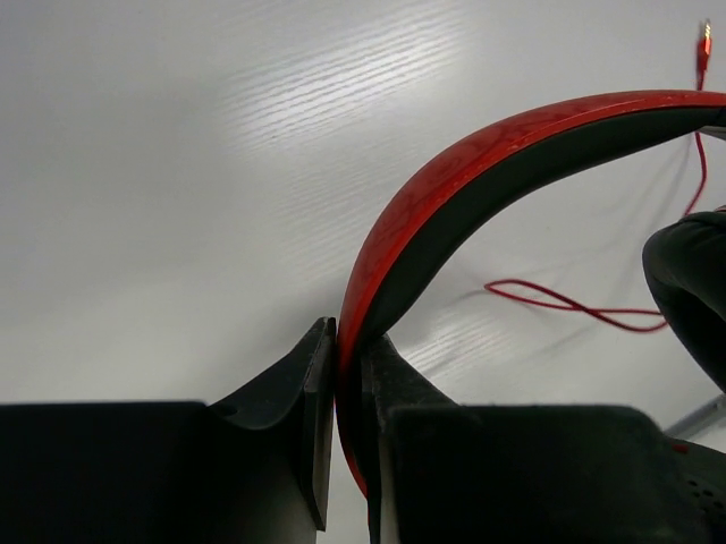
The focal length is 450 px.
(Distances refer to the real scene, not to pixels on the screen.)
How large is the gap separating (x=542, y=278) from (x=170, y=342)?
0.264 m

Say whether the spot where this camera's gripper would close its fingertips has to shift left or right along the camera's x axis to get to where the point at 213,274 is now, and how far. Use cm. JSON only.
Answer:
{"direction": "left", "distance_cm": 9.0}

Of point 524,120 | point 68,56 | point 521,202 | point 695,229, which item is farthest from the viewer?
point 521,202

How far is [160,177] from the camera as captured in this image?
267 millimetres

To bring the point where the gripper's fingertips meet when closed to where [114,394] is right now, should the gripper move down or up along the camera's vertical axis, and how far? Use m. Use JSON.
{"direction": "down", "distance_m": 0.057}

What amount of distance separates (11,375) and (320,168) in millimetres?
224

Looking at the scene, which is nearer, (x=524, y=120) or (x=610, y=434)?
(x=610, y=434)

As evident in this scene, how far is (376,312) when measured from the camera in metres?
0.109

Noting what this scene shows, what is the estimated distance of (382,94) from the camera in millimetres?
291

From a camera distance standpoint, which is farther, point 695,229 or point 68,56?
point 68,56

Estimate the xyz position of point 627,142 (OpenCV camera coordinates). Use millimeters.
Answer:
(61, -32, 102)

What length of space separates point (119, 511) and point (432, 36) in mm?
324

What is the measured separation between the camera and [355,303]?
110mm

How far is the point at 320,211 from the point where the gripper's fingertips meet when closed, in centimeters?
15.5

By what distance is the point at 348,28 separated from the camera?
28.2cm

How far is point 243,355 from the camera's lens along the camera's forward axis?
28.9 cm

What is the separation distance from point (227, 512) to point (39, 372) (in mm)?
287

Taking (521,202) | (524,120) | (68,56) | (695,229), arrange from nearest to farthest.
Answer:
(524,120), (695,229), (68,56), (521,202)

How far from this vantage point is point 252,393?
8.3cm

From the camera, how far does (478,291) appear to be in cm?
32.1

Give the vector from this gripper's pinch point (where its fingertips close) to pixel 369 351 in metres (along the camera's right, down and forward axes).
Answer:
(0.007, 0.002, -0.041)

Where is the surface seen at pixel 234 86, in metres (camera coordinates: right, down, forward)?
(-0.081, -0.118, 0.271)

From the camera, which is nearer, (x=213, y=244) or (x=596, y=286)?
(x=213, y=244)

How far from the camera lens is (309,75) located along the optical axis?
0.280m

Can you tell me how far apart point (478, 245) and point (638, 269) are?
140 mm

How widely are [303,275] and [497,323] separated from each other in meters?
0.147

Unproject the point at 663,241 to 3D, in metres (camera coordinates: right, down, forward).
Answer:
(0.098, -0.012, 0.145)
